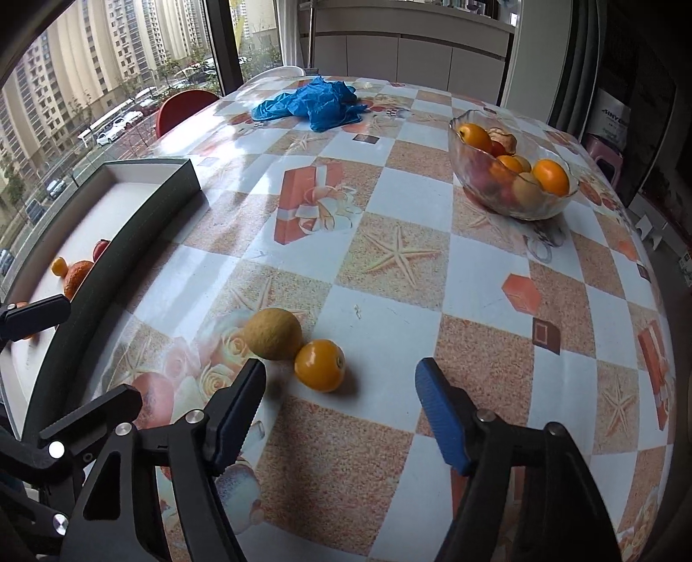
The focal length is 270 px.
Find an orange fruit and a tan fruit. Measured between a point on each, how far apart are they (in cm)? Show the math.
Orange fruit: pixel (320, 365), depth ≈ 10.7 cm
Tan fruit: pixel (273, 334), depth ≈ 11.3 cm
Gap across the image ≈ 2.4 cm
Depth gap = 11.3 - 10.7 = 0.6 cm
Distance = √(gap across the image² + depth gap²) = √(2.4² + 0.6²) = 2.5 cm
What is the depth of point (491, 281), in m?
0.148
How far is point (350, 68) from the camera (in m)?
1.093
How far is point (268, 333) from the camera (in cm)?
11.2
